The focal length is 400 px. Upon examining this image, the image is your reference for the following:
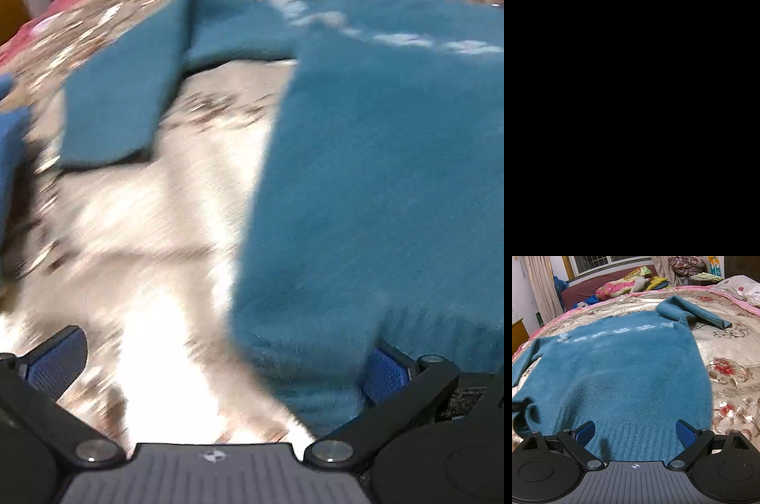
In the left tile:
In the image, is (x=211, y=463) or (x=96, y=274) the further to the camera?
(x=96, y=274)

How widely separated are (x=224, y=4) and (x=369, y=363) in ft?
1.273

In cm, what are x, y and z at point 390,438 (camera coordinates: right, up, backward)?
(2.6, -3.4, -6.6)

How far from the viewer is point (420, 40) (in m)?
0.306

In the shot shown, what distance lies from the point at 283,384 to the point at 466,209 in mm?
118

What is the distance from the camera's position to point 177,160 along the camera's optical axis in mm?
248

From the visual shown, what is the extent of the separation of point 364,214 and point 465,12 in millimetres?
368

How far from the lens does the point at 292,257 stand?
0.170 metres

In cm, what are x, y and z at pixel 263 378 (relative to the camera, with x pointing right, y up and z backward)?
(0.6, -5.2, -16.1)

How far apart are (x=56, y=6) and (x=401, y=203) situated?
0.970 m

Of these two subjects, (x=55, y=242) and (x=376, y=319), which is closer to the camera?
(x=376, y=319)

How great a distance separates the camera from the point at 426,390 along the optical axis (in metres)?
0.081

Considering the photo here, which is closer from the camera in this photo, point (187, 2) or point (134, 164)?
point (134, 164)

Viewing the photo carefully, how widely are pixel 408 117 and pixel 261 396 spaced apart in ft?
0.586

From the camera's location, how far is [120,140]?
0.852ft

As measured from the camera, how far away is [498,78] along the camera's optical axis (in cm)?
24.8

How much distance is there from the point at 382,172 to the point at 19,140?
0.781 feet

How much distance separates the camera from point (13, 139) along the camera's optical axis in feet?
0.748

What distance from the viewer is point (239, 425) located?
0.497 feet

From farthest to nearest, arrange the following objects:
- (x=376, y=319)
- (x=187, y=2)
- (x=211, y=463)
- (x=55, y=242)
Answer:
1. (x=187, y=2)
2. (x=55, y=242)
3. (x=376, y=319)
4. (x=211, y=463)

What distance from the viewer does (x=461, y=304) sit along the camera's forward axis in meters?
0.145

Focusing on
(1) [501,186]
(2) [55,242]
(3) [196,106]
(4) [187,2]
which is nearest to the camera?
(1) [501,186]

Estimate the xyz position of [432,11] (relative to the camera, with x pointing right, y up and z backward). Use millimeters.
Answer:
(209, 264, -357)
